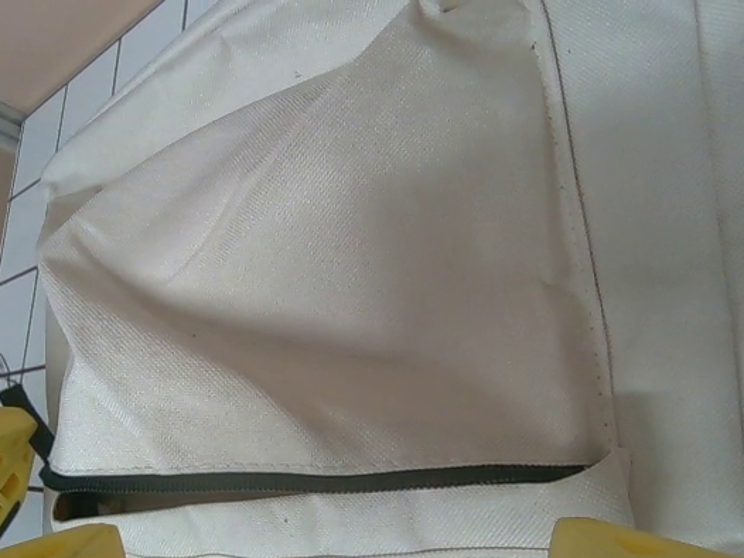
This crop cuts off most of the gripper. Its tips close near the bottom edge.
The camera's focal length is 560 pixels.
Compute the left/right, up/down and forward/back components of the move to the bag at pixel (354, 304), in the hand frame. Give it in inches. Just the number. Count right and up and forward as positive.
[0.3, 0.2, 3.7]
